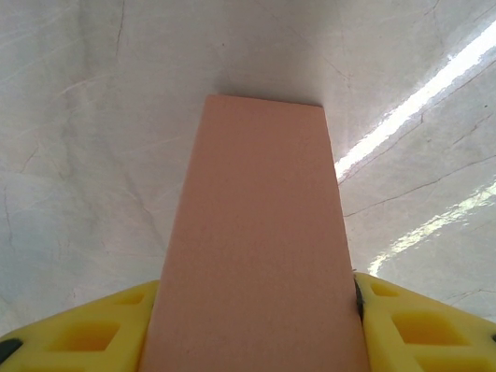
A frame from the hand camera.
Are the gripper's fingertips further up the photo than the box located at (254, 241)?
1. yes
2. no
2
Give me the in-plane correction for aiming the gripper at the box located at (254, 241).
right: 0.000 m, then up: 0.019 m
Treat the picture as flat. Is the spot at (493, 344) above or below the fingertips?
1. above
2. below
2
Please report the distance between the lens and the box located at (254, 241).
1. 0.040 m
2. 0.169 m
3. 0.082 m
3
